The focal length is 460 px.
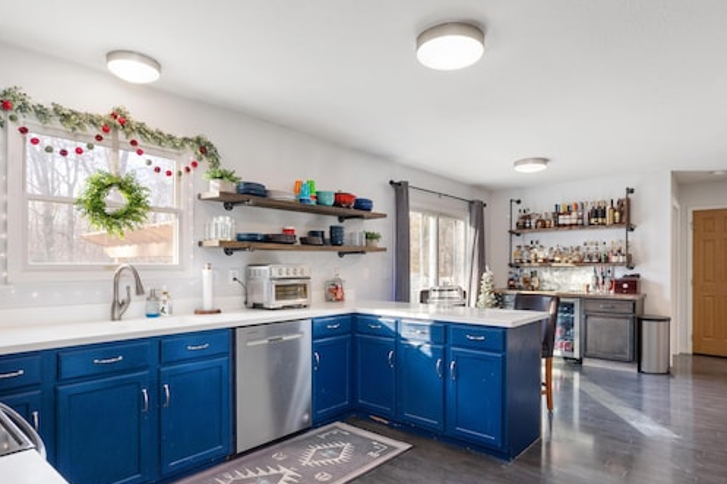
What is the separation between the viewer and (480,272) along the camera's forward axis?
664 centimetres

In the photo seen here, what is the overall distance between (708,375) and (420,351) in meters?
4.11

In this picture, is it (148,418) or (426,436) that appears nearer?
(148,418)

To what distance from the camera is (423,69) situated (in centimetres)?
294

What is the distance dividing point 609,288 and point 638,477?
379 cm

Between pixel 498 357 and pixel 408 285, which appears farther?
pixel 408 285

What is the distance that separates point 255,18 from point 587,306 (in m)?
5.15

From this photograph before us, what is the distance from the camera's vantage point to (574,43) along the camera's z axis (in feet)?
8.41

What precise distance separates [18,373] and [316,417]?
1934mm

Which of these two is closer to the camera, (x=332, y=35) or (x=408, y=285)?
(x=332, y=35)

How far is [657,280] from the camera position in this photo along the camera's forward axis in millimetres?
5752

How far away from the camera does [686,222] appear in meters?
6.60

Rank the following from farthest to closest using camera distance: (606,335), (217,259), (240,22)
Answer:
1. (606,335)
2. (217,259)
3. (240,22)

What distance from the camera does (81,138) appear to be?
2989mm

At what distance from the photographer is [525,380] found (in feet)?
10.3

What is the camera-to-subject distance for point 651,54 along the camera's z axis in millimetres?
2670

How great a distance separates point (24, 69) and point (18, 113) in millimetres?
261

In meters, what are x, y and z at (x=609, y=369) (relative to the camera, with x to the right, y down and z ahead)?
(3.01, 1.56, 5.53)

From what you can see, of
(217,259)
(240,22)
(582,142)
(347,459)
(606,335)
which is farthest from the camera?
(606,335)

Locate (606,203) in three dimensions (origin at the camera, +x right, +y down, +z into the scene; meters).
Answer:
(3.27, -0.51, 6.14)

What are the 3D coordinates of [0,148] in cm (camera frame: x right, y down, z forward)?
(-203, -52, 267)

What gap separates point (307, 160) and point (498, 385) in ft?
8.63

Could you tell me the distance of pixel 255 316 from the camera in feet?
10.3
